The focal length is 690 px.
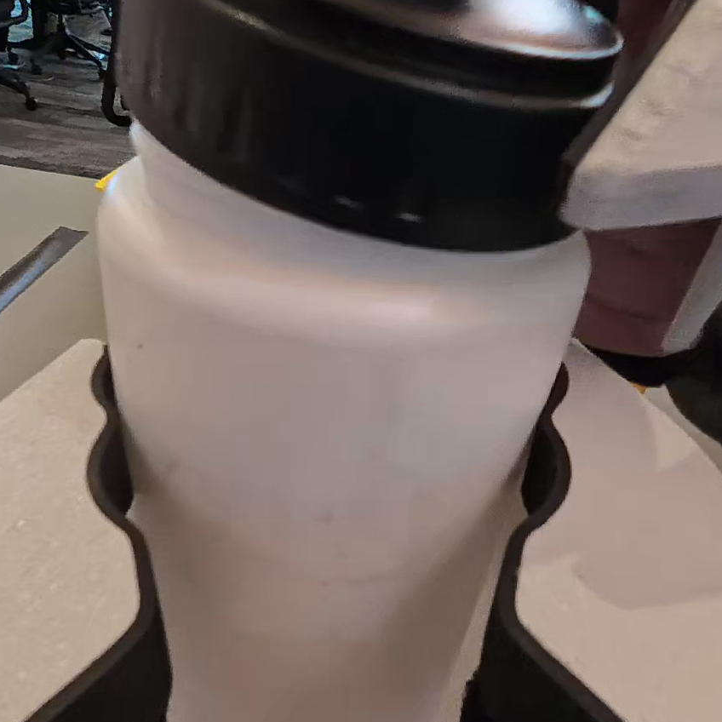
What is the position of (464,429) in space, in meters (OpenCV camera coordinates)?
(0.013, 0.009, 0.089)

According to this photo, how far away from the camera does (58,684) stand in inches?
2.46

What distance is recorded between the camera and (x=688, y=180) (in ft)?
0.21

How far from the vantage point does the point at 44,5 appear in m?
4.13

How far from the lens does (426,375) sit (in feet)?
0.26

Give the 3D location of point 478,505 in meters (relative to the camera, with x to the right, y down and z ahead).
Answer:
(0.017, 0.022, 0.102)

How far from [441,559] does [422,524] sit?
0.01 meters

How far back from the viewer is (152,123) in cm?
7.6

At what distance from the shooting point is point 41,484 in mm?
87

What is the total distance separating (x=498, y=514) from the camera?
111 mm

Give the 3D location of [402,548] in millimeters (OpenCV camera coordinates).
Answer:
(6, 28, 98)

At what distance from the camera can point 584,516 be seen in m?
0.09

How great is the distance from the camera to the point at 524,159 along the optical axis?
72 millimetres
